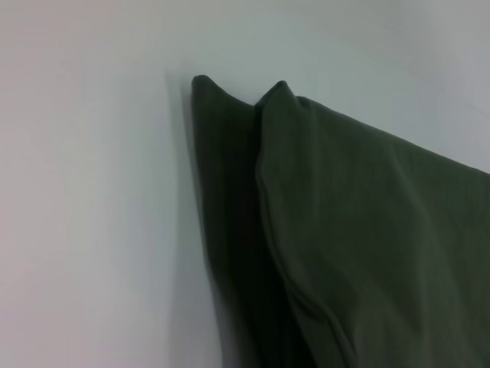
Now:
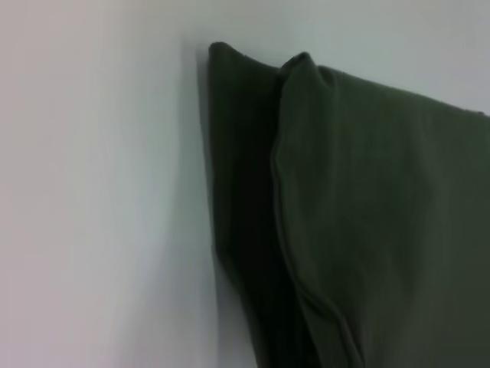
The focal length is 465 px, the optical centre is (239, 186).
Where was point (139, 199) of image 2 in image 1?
out of view
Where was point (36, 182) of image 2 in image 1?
out of view
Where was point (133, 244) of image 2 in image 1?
out of view
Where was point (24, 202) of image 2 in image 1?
out of view
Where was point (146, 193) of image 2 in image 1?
out of view
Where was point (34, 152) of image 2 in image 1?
out of view
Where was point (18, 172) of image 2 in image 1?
out of view
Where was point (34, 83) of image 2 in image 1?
out of view
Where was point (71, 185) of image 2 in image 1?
out of view
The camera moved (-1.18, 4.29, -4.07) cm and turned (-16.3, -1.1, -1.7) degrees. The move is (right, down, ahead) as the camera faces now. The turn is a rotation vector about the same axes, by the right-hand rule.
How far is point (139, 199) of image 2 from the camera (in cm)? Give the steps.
Match in image 1: out of view, so can't triangulate
Depth ~ 20.4 cm
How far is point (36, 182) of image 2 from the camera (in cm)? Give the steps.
Match in image 1: out of view, so can't triangulate
Depth ~ 18.1 cm
